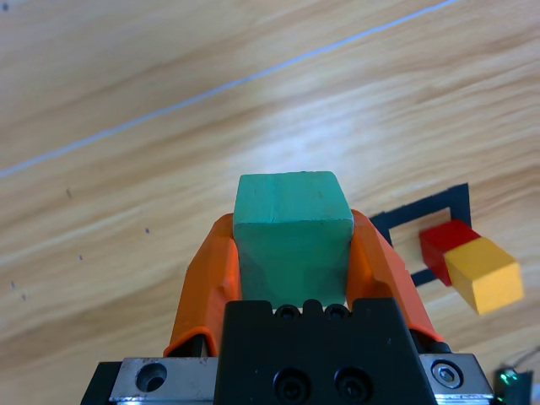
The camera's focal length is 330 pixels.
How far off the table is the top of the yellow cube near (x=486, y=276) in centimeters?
8.1
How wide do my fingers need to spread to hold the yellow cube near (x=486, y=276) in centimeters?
5.2
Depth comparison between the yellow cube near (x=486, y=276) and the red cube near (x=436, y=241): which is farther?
red cube
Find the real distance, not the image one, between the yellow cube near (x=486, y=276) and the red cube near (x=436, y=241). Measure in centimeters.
6.1
